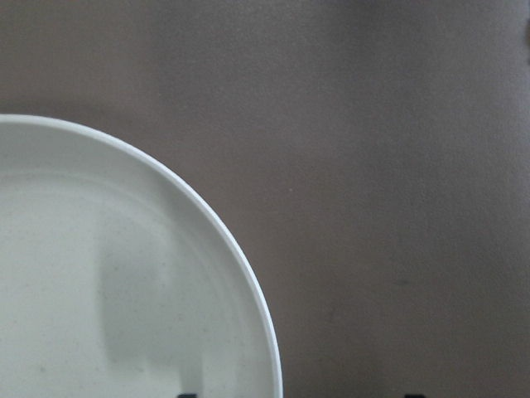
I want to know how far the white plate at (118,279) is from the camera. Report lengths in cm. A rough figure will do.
16

